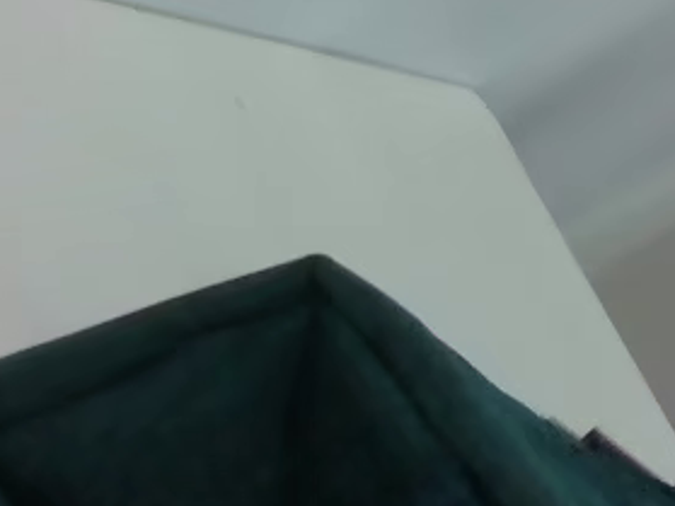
Input: What's the camera depth reading for pixel (124, 180)?
Output: Around 53.3 cm
Input: How far is pixel (347, 115) from me, looking through this camera?
Output: Around 73.5 cm
Input: How far from pixel (405, 294) is pixel (402, 129)?
Output: Around 14.0 cm
Input: Find the depth of pixel (412, 296).
Output: Around 68.1 cm
Input: Camera-to-pixel (668, 315) range?
Output: Around 147.5 cm
Input: Could you estimate how far pixel (402, 129) is from the camera?
Output: Around 78.8 cm
Input: Range to pixel (281, 158)?
Output: Around 64.8 cm
Input: Pixel (405, 294) — depth?
Output: Around 67.7 cm
